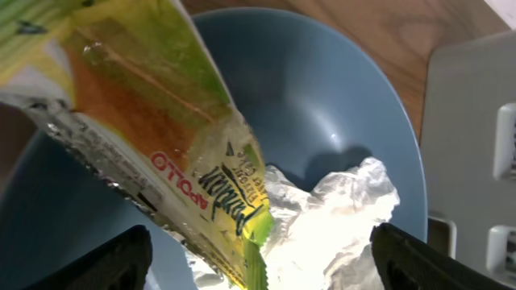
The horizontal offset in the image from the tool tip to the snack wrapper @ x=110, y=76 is 3.5 centimetres to the left.
